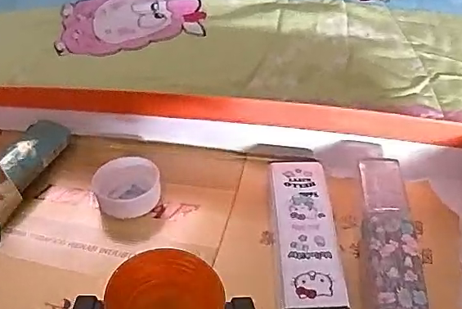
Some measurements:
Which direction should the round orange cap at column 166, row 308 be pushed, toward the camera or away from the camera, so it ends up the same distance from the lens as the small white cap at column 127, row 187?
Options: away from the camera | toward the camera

away from the camera

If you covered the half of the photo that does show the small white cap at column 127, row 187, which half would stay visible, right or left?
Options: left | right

right

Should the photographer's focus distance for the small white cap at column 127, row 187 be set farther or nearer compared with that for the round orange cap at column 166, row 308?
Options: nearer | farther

farther

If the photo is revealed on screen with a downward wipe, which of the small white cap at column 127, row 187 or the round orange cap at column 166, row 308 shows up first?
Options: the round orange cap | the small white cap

the small white cap

